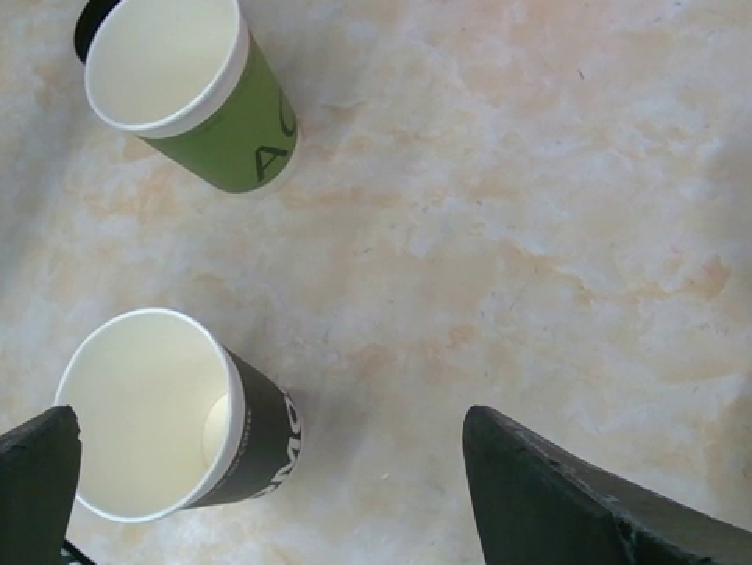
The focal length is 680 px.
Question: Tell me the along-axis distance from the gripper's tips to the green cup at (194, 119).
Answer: around 0.20 m

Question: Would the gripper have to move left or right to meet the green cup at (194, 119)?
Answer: left

